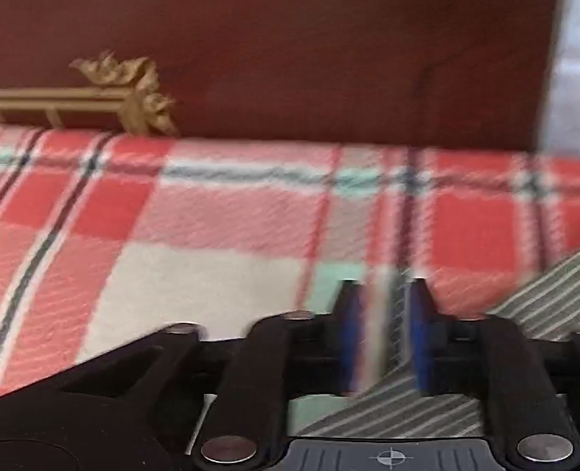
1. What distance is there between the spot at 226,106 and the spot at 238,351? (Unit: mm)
Approx. 162 millimeters
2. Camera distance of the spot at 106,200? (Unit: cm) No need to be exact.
Approx. 23 centimeters
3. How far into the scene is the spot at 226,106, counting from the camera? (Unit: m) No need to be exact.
Approx. 0.23 meters
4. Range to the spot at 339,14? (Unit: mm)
Approx. 185 millimeters
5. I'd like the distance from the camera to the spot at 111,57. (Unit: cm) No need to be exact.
Approx. 23 centimeters
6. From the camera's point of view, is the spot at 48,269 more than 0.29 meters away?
No
